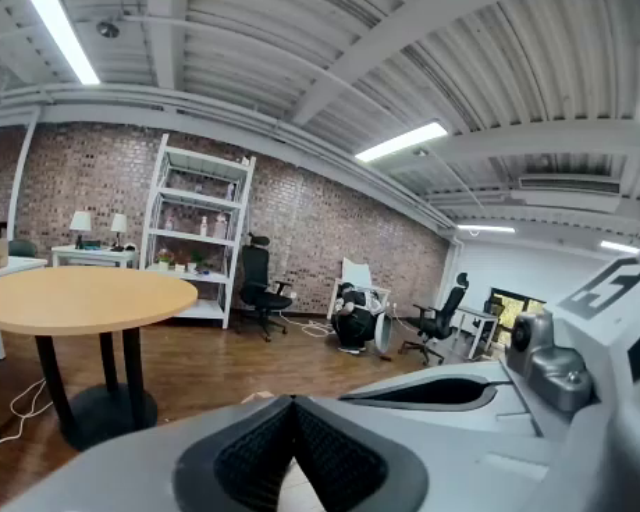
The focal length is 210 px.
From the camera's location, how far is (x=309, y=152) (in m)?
2.96

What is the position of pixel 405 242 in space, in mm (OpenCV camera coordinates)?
(1883, -320, 4597)

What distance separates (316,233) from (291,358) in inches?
80.97

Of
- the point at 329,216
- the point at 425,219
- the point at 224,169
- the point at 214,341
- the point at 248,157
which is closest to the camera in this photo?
the point at 214,341

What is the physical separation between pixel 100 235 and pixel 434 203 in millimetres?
5595

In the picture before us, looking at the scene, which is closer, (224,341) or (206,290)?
(224,341)

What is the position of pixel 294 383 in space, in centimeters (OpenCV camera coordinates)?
(-18.5, 100.3, 145.3)

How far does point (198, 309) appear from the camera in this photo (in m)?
2.11

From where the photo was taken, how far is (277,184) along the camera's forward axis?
2991 mm

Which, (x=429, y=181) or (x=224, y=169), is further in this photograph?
(x=429, y=181)

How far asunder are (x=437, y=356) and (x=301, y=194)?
10.080ft

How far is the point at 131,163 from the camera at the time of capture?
1948mm

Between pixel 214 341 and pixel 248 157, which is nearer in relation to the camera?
pixel 214 341

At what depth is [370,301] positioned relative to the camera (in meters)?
2.51

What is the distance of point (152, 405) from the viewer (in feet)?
2.52

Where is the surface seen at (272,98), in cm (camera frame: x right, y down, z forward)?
(-54.8, -206.8, 242.3)

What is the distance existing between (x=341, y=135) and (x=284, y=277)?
7.801 ft

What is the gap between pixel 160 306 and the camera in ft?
1.84

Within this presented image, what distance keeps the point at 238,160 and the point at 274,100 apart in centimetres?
92.7

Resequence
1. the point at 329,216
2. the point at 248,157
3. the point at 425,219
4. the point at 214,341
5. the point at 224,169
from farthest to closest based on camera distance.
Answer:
the point at 425,219
the point at 329,216
the point at 248,157
the point at 224,169
the point at 214,341

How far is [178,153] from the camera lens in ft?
5.79

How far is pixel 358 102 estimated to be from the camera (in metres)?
2.35

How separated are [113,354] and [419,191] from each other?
5389 mm
